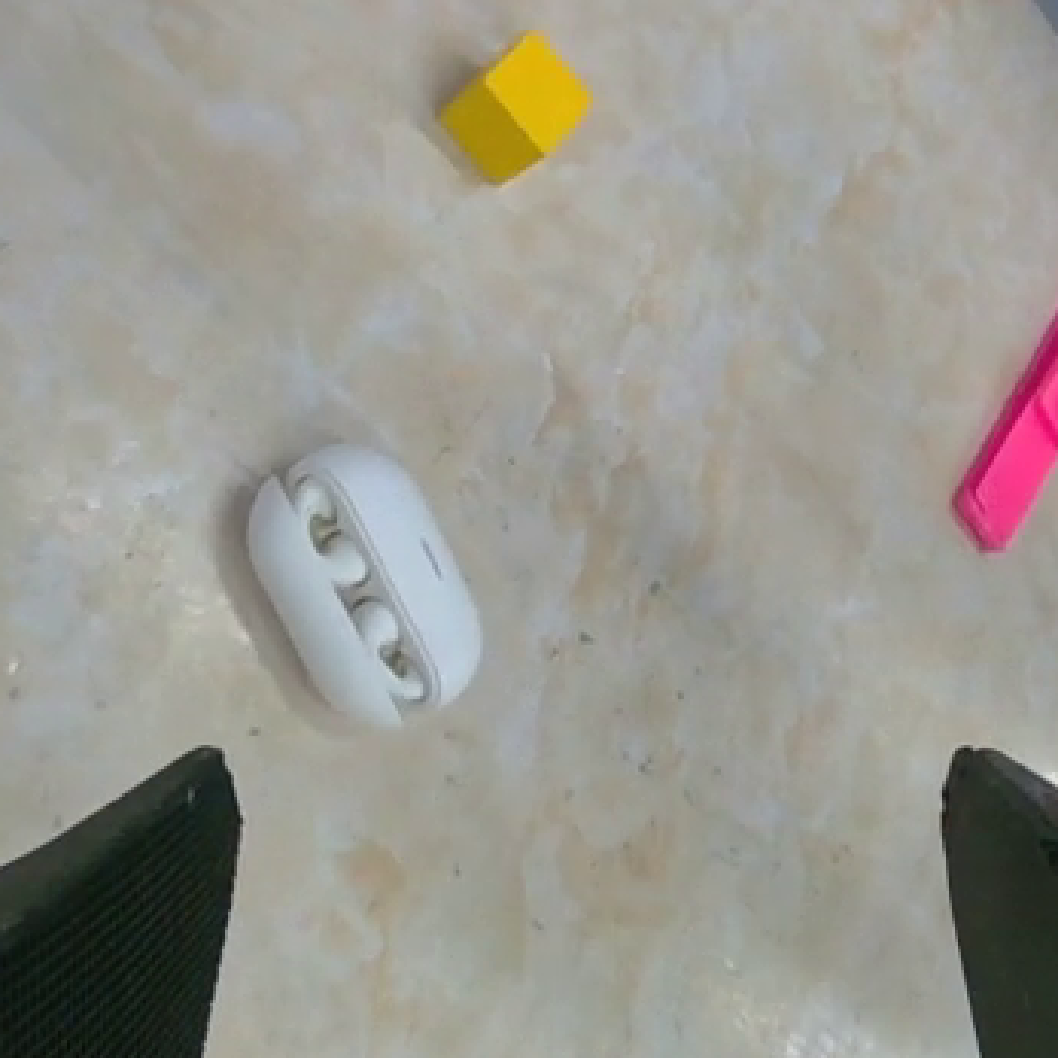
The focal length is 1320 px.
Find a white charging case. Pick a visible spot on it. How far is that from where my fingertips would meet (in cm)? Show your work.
Where the fingertips would meet: at (596, 785), depth ≈ 14.9 cm
White charging case: at (354, 560), depth ≈ 30.9 cm
Ahead = object depth − fingertip depth = 30.9 − 14.9 = 16.0 cm
Right of the fingertips ≈ -5.7 cm
Down from the fingertips ≈ -3.2 cm
Total distance = √(ahead² + right² + down²) = √(16.0² + (-5.7)² + (-3.2)²) = 17.3 cm
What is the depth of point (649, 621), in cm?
38.2
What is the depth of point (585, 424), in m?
0.37
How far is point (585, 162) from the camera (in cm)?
38.2
